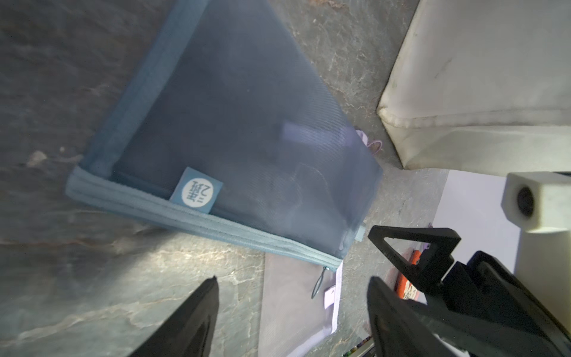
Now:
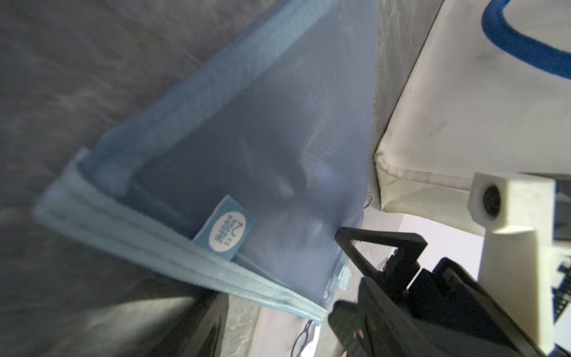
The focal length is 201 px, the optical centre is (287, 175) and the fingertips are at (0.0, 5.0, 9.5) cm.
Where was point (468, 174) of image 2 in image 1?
[475, 110]
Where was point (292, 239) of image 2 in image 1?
[284, 196]
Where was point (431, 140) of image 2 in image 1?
[435, 82]
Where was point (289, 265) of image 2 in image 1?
[285, 218]
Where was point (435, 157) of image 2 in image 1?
[441, 98]
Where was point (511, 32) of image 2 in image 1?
out of view
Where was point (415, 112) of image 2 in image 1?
[420, 57]
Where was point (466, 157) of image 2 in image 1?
[472, 94]
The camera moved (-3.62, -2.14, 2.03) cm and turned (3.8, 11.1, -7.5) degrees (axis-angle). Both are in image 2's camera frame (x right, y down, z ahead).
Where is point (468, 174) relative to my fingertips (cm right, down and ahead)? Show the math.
Match in image 1: (475, 110)
Lens distortion: small
Corrected for the turn = (475, 110) rotated by (-3.8, -11.1, 7.5) degrees = (415, 151)
Parallax in x = 415 - 468 = -53 px
Pixels from centre = 415 - 287 = 128 px
Depth = (focal length * move right - pixels from centre * move ahead) / parallax = (201 * (-3.62) - 128 * 2.03) / (-53) = (-727.62 - 259.84) / (-53) = -987.46 / (-53) = 18.6 cm
Right of the camera = (x - centre x) * depth / focal length = (468 - 287) * 18.6 / 201 = 16.7 cm
Down from the camera = (y - centre y) * depth / focal length = (174 - 175) * 18.6 / 201 = -0.1 cm
From the fingertips = (right, down, depth) - fingertips = (16.7, -0.1, 18.6) - (0.0, 5.0, 9.5) = (16.7, -5.1, 9.1) cm
If I closed now, would that point be between the fingertips? no
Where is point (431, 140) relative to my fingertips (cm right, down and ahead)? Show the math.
Match in image 1: (435, 82)
Lens distortion: small
Corrected for the turn = (435, 82) rotated by (-3.8, -11.1, 7.5) degrees = (388, 122)
Parallax in x = 388 - 431 = -43 px
Pixels from centre = 388 - 287 = 101 px
Depth = (focal length * move right - pixels from centre * move ahead) / parallax = (201 * (-3.62) - 101 * 2.03) / (-43) = (-727.62 - 205.03) / (-43) = -932.65 / (-43) = 21.7 cm
Right of the camera ≈ 15.5 cm
Down from the camera ≈ -3.5 cm
From the fingertips = (right, down, depth) - fingertips = (15.5, -3.5, 21.7) - (0.0, 5.0, 9.5) = (15.5, -8.5, 12.2) cm
If I closed now, would that point be between the fingertips? no
